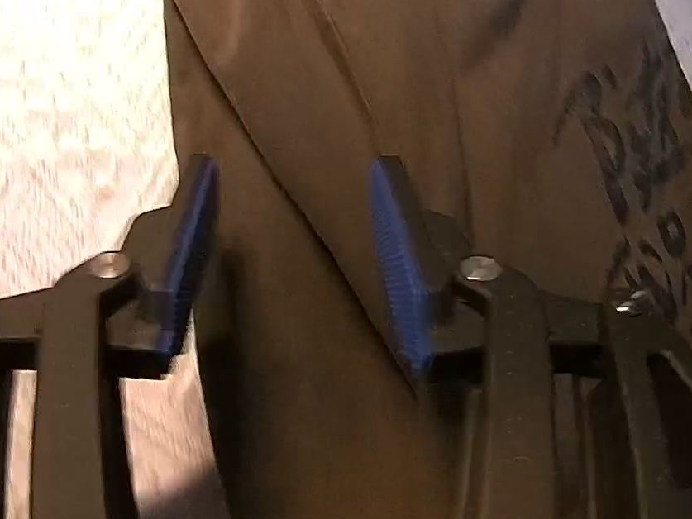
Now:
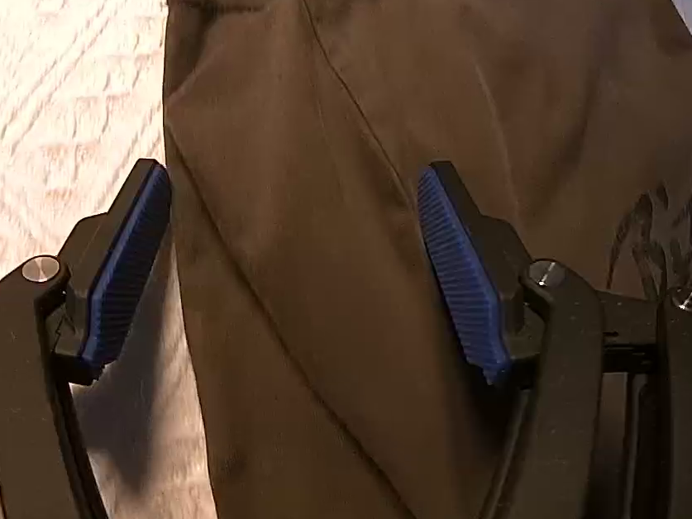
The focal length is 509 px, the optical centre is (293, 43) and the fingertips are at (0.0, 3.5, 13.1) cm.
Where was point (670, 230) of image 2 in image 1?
[622, 111]
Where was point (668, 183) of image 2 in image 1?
[614, 67]
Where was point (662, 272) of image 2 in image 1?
[618, 147]
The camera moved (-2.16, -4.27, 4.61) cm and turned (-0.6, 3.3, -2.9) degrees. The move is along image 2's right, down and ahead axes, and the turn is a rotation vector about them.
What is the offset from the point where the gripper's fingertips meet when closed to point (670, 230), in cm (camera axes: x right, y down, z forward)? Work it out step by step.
In image 1: (622, 111)
Lens distortion: too large to triangulate
Depth: about 15.9 cm
Right of the camera: about 15.8 cm
Down from the camera: about 7.8 cm
From the fingertips = (right, down, depth) - fingertips = (15.8, 7.8, 15.9) - (0.0, 3.5, 13.1) = (15.8, 4.3, 2.8) cm
Is that point where the fingertips would close? no
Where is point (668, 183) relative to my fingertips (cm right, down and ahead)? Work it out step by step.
In image 1: (614, 67)
Lens distortion: too large to triangulate
Depth: about 16.7 cm
Right of the camera: about 15.9 cm
Down from the camera: about 6.0 cm
From the fingertips = (right, down, depth) - fingertips = (15.9, 6.0, 16.7) - (0.0, 3.5, 13.1) = (15.9, 2.5, 3.6) cm
Is that point where the fingertips would close? no
